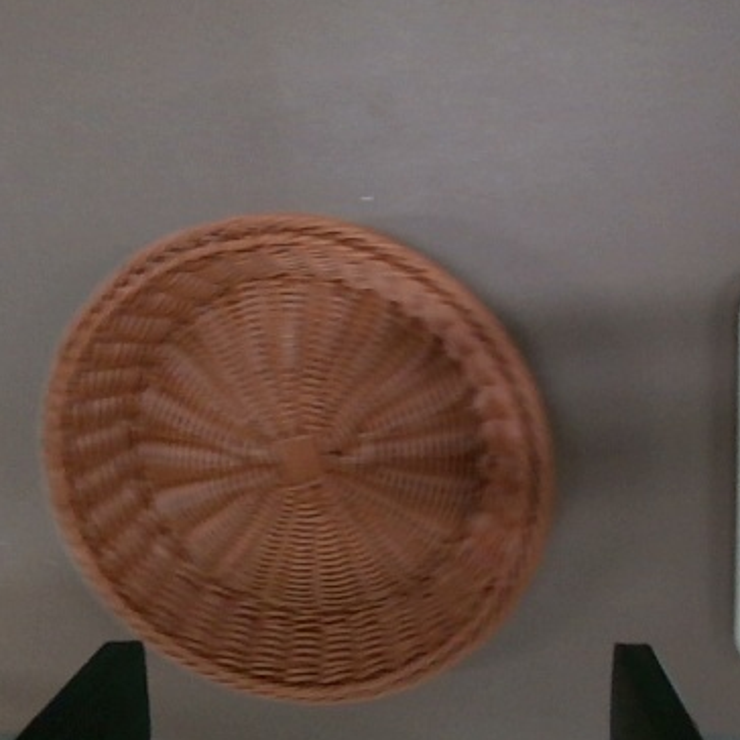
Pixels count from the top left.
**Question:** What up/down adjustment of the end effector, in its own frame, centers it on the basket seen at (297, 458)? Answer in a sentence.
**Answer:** The up/down move of the end effector in its own frame that lines it up with the basket seen at (297, 458) is 3.7cm down.

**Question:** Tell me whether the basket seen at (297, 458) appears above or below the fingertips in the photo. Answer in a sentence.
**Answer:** The basket seen at (297, 458) appears above the fingertips in the photo.

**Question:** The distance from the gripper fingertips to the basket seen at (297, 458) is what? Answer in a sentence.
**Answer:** Distance from the claw tips to the basket seen at (297, 458) is estimated at 33.4cm.

